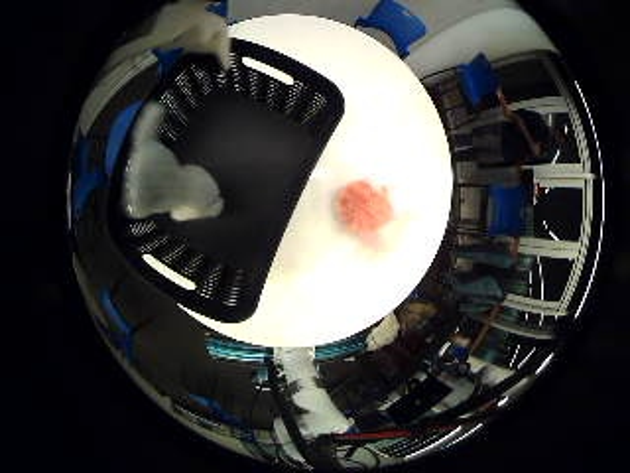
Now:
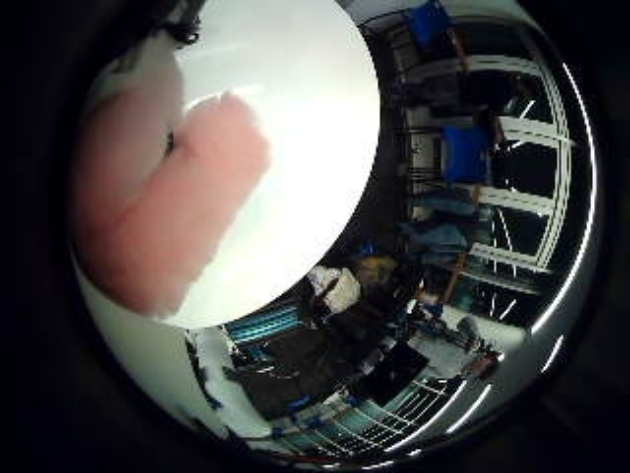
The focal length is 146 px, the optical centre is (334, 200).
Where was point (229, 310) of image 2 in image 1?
[341, 332]
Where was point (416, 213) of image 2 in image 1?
[458, 264]
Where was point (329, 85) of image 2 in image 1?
[428, 181]
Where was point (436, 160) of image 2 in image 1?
[481, 213]
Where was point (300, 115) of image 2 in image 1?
[413, 206]
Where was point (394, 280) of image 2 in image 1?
[429, 327]
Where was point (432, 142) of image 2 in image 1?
[478, 195]
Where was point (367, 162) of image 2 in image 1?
[441, 233]
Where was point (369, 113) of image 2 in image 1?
[445, 196]
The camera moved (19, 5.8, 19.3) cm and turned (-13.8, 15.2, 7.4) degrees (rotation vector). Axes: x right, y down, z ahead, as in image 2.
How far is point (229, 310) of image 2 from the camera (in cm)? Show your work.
Match in image 1: (341, 332)
Lens distortion: too large to triangulate
Depth by eye ≈ 21.9 cm
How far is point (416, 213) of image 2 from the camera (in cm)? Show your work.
Match in image 1: (458, 264)
Lens distortion: too large to triangulate
Depth by eye ≈ 233.1 cm
